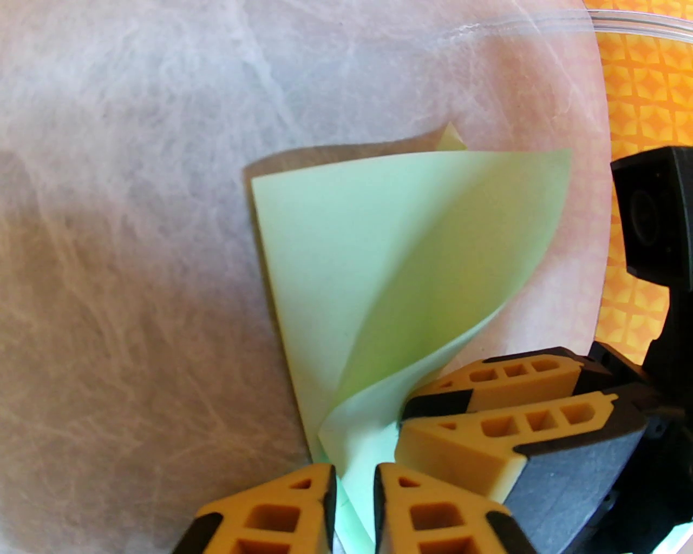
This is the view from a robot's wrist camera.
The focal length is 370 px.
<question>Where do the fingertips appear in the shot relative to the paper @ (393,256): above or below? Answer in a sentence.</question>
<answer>In the shot, the fingertips are below the paper @ (393,256).</answer>
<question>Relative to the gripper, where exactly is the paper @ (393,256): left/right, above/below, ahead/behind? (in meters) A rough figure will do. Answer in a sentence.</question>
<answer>It needs 0.02 metres right, 0.05 metres up and 0.03 metres forward.</answer>
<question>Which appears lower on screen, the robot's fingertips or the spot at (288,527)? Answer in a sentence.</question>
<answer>The spot at (288,527) is lower in the photo.</answer>
